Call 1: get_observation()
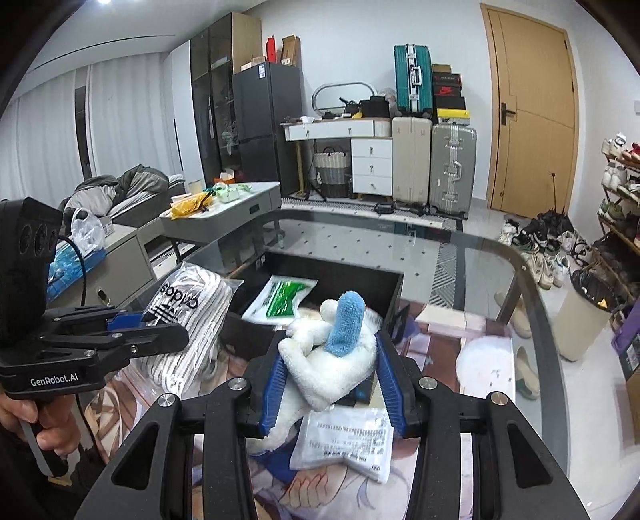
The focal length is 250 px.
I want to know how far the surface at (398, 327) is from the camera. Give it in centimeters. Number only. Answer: 22
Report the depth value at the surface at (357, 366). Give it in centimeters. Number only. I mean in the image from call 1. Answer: 10
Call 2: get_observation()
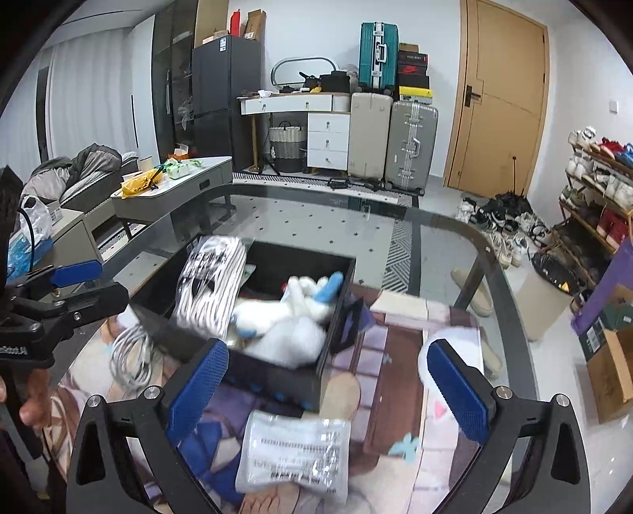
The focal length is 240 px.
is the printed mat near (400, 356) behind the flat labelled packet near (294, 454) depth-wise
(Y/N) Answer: Y
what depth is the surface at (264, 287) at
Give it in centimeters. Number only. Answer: 26
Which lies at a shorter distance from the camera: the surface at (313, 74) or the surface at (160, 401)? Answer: surface at (160, 401)
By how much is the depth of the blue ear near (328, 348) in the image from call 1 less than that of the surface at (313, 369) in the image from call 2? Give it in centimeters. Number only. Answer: 4
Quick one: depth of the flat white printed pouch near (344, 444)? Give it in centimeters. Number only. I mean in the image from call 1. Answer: 17
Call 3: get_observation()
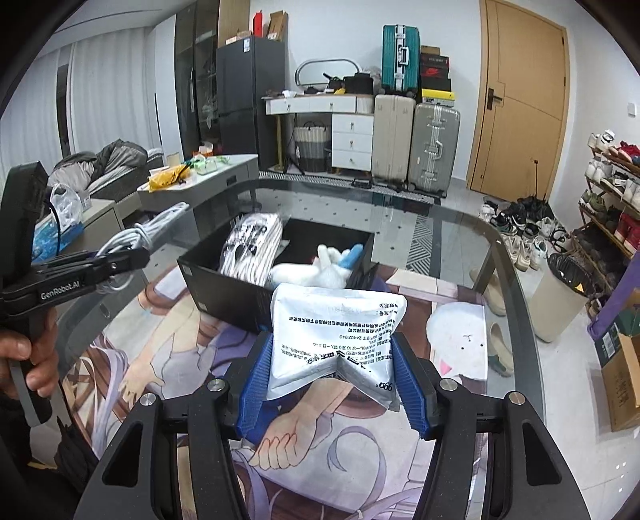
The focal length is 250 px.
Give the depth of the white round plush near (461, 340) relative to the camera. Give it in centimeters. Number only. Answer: 24
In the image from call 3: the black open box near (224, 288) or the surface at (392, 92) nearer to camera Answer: black open box near (224, 288)
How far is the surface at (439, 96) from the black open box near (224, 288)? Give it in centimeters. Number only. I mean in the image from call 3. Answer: 200
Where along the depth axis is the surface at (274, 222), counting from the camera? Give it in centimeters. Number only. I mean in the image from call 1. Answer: 68
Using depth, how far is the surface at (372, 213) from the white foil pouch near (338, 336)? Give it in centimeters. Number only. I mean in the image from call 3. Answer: 47
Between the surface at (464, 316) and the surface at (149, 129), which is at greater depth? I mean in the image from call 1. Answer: surface at (149, 129)
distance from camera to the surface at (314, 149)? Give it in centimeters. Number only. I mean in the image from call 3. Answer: 197
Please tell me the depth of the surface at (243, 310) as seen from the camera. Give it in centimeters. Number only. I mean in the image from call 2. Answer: 19
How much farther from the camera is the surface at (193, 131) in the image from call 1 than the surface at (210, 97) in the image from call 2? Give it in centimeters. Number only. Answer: 71
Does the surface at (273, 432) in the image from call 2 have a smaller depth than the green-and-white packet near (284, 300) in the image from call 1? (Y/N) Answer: Y
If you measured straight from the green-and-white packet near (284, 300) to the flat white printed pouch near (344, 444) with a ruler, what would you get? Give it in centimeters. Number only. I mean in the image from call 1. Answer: 17
